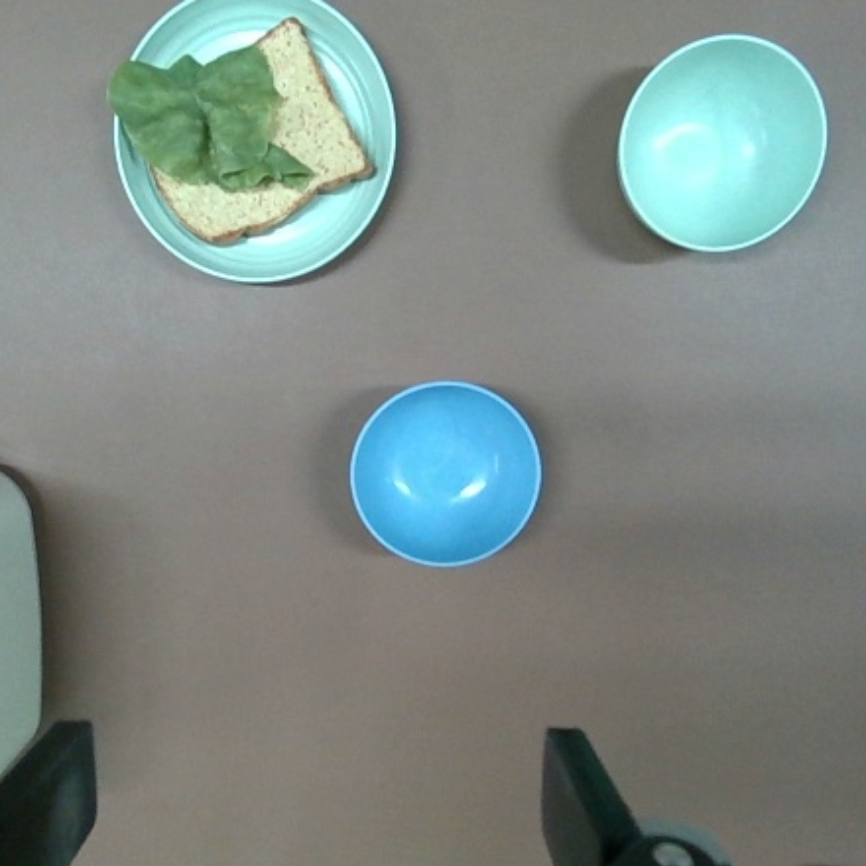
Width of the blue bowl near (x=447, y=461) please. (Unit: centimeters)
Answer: 13.7 cm
